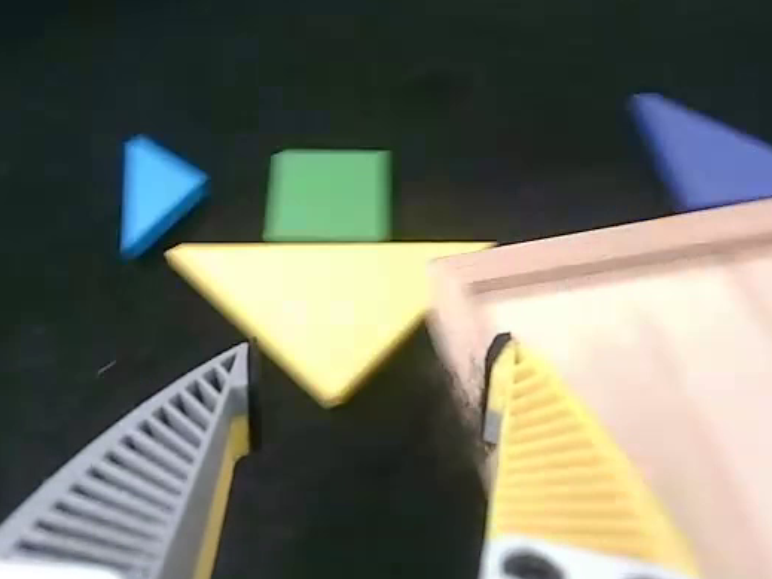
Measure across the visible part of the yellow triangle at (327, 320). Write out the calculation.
True size: about 4.6 cm
Edges: (327, 245), (328, 405)
Size in pixels = sqrt((328 - 327)^2 + (405 - 245)^2) = 160 px
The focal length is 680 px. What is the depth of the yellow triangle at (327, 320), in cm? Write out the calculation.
Depth = focal length * true size / size in pixels = 680 * 4.6 / 160 = 19.5 cm
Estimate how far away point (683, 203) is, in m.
0.20
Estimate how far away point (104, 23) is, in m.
0.27
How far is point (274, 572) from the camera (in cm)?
16.3
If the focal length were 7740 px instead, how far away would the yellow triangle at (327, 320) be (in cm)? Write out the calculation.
Depth = focal length * true size / size in pixels = 7740 * 4.6 / 160 = 222.5 cm
